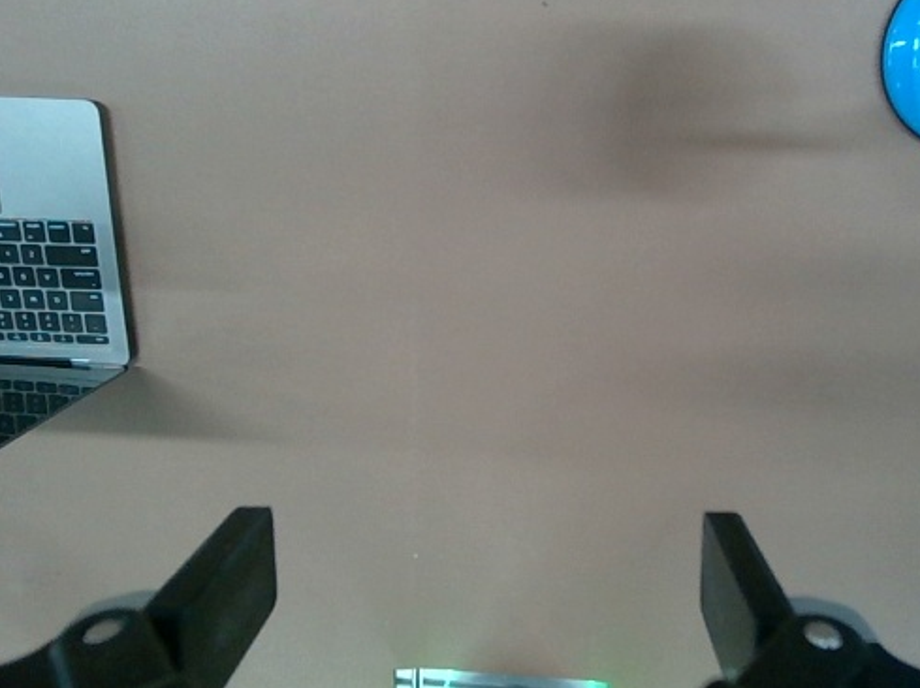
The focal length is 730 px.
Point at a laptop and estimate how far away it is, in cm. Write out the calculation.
Pixel: (34, 326)
Endpoints: (34, 98), (34, 425)
Apparent size = 425 - 98 = 327 px
Actual size ≈ 23.7 cm
Distance = focal length × actual size / apparent size = 730 × 23.7 / 327 = 52.9 cm
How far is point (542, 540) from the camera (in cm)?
62.1
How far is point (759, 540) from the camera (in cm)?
61.6
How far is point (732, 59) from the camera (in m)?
0.517
